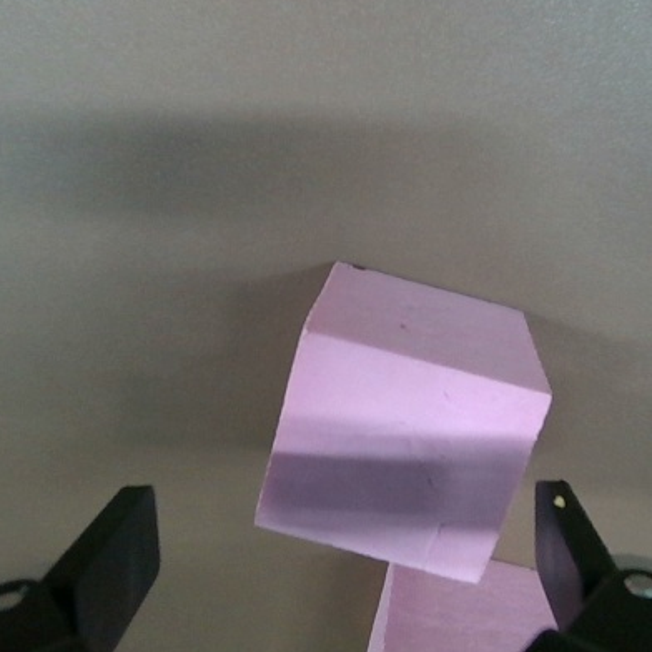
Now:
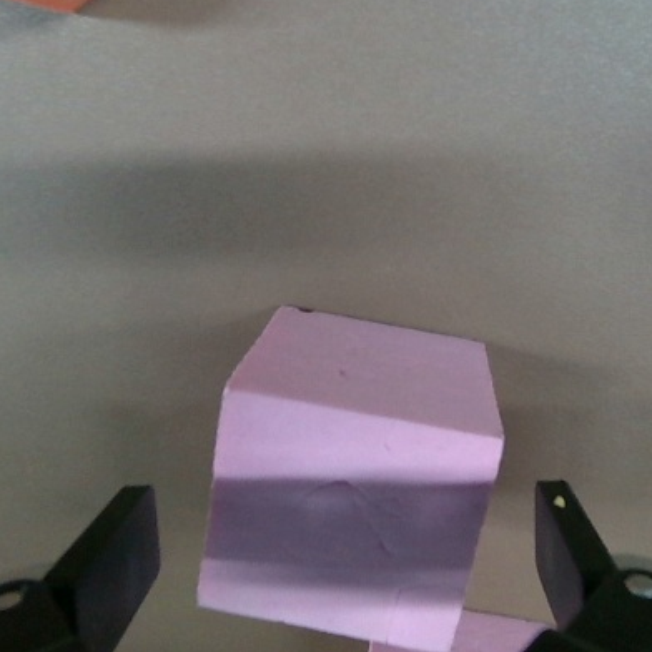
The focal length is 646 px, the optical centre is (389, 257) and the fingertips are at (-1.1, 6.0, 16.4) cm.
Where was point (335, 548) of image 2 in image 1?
[387, 480]
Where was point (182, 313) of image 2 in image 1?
[241, 261]
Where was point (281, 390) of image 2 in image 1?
[352, 335]
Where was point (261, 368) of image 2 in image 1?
[331, 315]
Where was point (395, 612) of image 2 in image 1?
[434, 544]
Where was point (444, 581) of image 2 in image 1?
[482, 519]
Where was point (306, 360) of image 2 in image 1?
[369, 311]
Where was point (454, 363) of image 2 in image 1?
[500, 327]
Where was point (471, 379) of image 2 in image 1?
[516, 342]
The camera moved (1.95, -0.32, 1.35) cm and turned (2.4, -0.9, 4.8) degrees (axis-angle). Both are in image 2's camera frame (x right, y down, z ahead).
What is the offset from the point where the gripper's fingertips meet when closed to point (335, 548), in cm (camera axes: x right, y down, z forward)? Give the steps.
In image 1: (387, 480)
Lens distortion: small
With the camera's turn undone = (387, 480) rotated by (-2.4, 0.9, -4.8) degrees = (417, 510)
Shift in x = 417 - 335 = 82 px
Pixels from centre = 417 - 389 = 28 px
Depth = (focal length × move right - pixels from centre × move ahead) / shift = (646 × 1.95 - 28 × 1.35) / 82 = (1259.7 - 37.8) / 82 = 1221.9 / 82 = 14.9 cm
Right of the camera = (x - centre x) × depth / focal length = (335 - 389) × 14.9 / 646 = -1.2 cm
Down from the camera = (y - centre y) × depth / focal length = (548 - 257) × 14.9 / 646 = 6.7 cm
Offset = (right, down, depth) - fingertips = (-1.2, 6.7, 14.9) - (-1.1, 6.0, 16.4) = (-0.1, 0.7, -1.5) cm
Between the fingers? yes
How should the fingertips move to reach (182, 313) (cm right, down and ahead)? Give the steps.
In image 1: (241, 261)
Lens distortion: small
With the camera's turn undone = (241, 261) rotated by (-2.4, 0.9, -4.8) degrees = (253, 300)
Shift in x = 253 - 182 = 71 px
Pixels from centre = 253 - 389 = -136 px
Depth = (focal length × move right - pixels from centre × move ahead) / shift = (646 × 1.95 - (-136) × 1.35) / 71 = (1259.7 - (-183.6)) / 71 = 1443.3 / 71 = 20.3 cm
Right of the camera = (x - centre x) × depth / focal length = (182 - 389) × 20.3 / 646 = -6.5 cm
Down from the camera = (y - centre y) × depth / focal length = (313 - 257) × 20.3 / 646 = 1.8 cm
Offset = (right, down, depth) - fingertips = (-6.5, 1.8, 20.3) - (-1.1, 6.0, 16.4) = (-5.4, -4.2, 3.9) cm
Between the fingers? no
